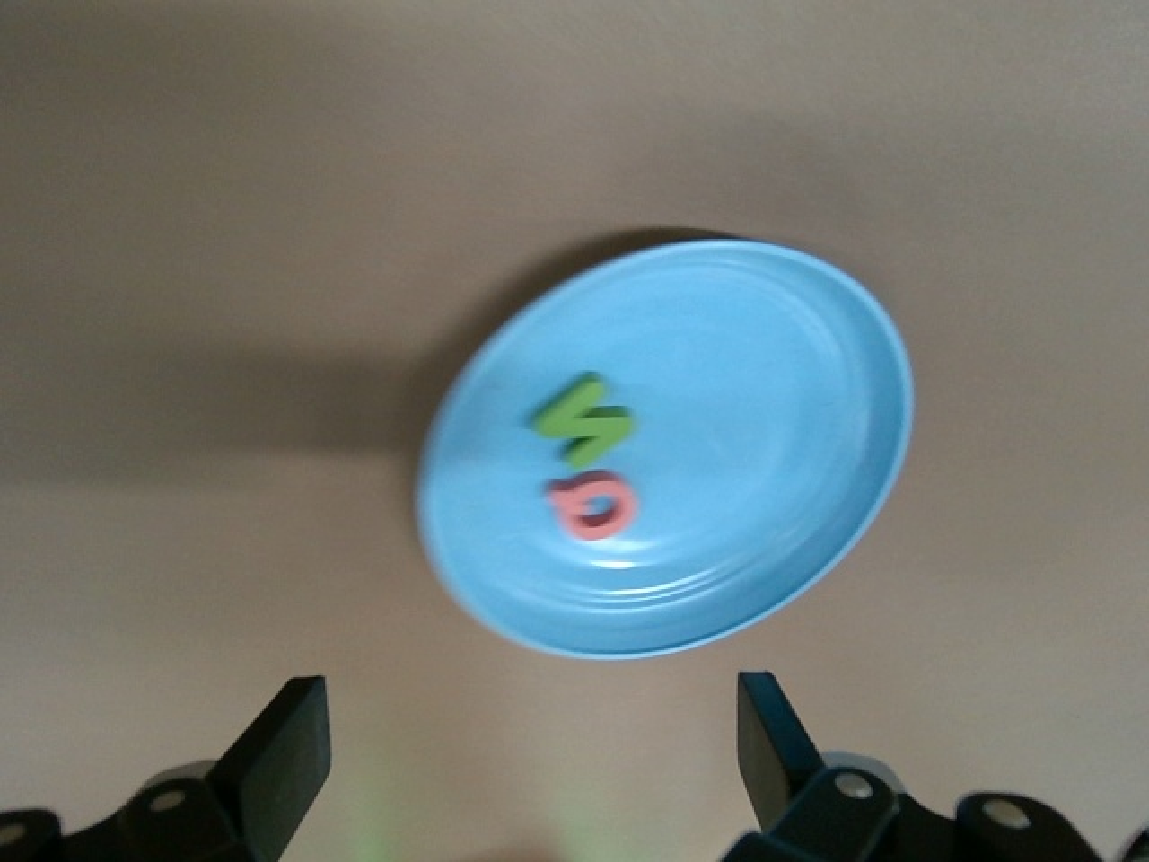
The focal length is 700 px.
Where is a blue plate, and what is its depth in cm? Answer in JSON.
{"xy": [790, 397], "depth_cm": 28.8}
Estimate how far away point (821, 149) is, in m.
0.239
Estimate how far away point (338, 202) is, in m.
0.212
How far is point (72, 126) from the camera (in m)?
0.186
